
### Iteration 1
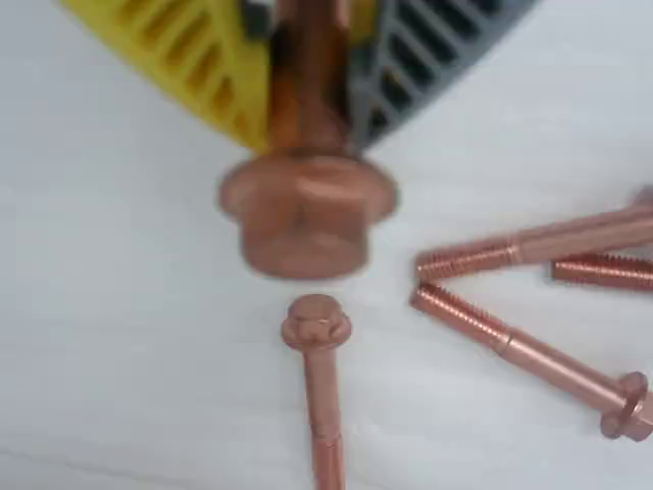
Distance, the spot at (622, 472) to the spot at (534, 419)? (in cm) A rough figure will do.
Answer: 3cm
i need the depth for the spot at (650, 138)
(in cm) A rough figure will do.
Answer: 14cm
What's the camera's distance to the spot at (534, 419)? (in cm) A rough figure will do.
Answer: 15cm

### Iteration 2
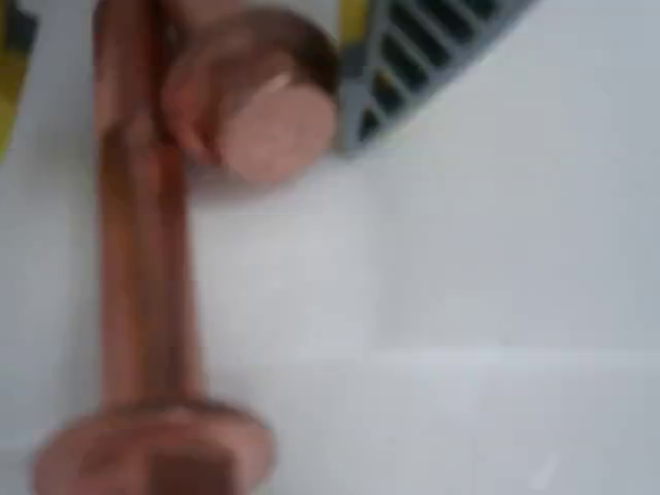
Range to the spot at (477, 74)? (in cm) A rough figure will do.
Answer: 13cm

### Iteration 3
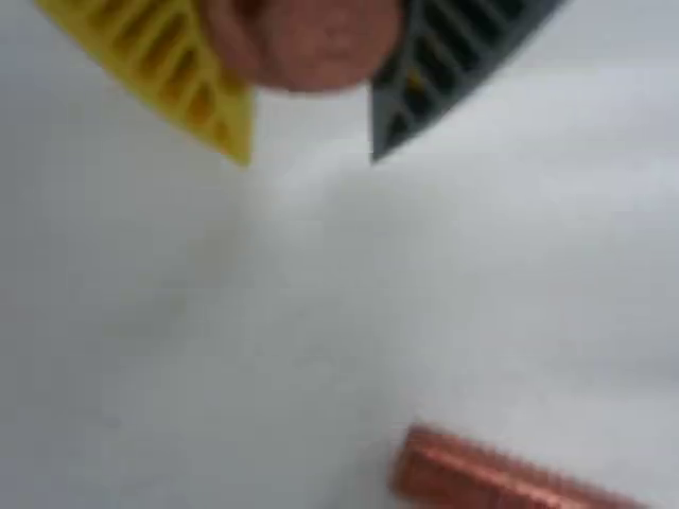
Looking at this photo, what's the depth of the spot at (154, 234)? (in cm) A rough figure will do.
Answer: 17cm
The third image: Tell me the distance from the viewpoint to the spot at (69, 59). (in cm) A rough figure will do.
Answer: 16cm

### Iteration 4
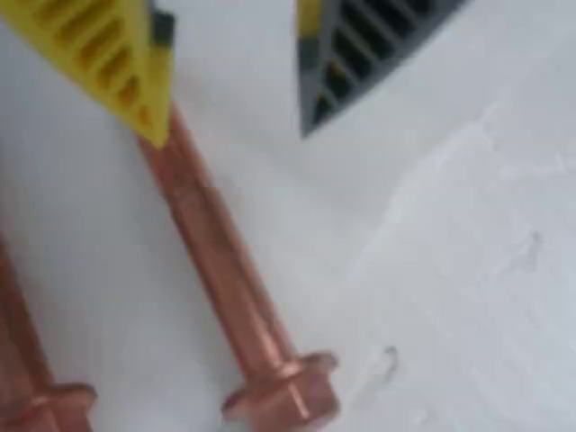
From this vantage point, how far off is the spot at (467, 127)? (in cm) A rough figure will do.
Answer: 18cm
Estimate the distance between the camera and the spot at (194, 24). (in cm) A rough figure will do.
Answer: 17cm
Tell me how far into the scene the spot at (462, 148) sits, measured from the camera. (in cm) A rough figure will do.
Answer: 18cm
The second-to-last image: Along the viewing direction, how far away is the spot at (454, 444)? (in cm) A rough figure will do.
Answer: 17cm
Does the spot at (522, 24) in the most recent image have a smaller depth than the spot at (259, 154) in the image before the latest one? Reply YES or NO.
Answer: NO
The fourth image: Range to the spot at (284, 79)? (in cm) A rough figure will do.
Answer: 18cm
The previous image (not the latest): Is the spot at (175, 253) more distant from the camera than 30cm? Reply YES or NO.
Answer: NO
